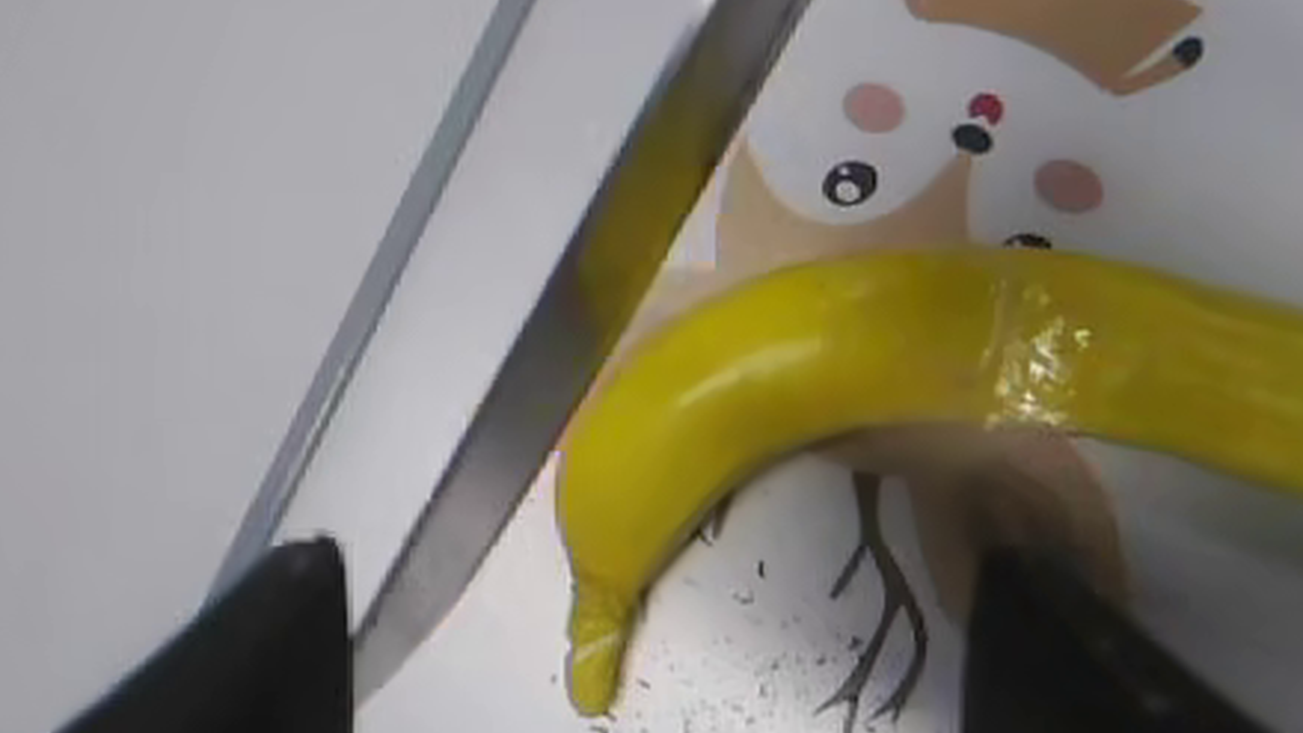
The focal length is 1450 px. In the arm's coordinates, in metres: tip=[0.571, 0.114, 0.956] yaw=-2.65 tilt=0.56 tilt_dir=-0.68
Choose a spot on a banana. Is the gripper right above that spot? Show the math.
Banana: pixel (1277, 396)
Where the gripper would land: (855, 561)
Error right in the picture ≈ 0.076 m
Error up in the picture ≈ 0.032 m
Picture right, in the arm's axes = (cos(yaw), sin(yaw)) = (cos(-2.65), sin(-2.65)) = (-0.882, -0.472)
Picture up, in the arm's axes = (-sin(yaw), cos(yaw)) = (0.472, -0.882)
Move = error right × picture right + error up × picture up = 0.076 × (-0.882, -0.472) + 0.032 × (0.472, -0.882) = (-0.052, -0.064) m
Target = tip + move = (0.571, 0.114) + (-0.052, -0.064) = (0.519, 0.050) m
Length of the move = √((-0.052)² + (-0.064)²) = 0.082 m
Lined up (within 0.02 m)? 0.082 ≥ 0.02, so no
